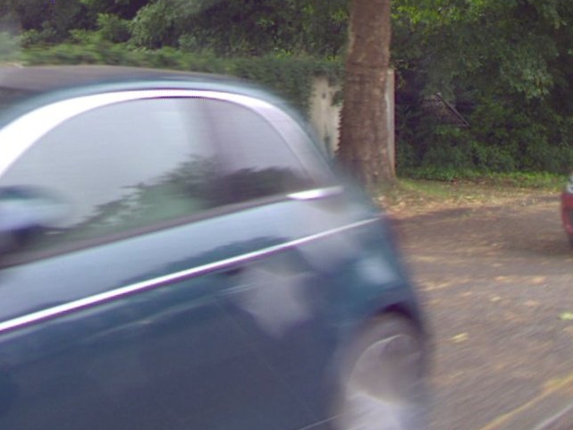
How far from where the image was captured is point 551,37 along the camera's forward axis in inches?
799

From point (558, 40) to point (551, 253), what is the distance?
38.6 feet

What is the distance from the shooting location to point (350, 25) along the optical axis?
14.3 m

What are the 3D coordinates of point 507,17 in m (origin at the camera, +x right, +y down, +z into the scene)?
(4.78, -4.24, 20.50)

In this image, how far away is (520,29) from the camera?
66.7 feet

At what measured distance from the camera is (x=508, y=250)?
32.6 ft

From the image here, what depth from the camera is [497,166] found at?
2160 centimetres

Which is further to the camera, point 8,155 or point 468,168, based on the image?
point 468,168

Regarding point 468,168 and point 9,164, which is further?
point 468,168

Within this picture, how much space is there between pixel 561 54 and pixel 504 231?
1302 cm

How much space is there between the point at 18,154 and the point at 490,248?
718 cm

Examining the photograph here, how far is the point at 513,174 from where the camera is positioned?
20.5m

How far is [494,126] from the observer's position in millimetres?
22114

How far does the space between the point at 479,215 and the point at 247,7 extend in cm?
1549

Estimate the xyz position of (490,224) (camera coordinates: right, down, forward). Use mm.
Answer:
(2500, 76, 12089)

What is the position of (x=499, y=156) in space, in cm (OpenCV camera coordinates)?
(463, -133, 2116)

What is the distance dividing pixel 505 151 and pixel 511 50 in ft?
7.87

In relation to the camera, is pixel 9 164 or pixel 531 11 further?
pixel 531 11

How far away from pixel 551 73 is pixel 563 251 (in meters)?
10.8

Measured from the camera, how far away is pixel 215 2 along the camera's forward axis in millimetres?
26015

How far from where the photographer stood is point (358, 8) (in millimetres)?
13925
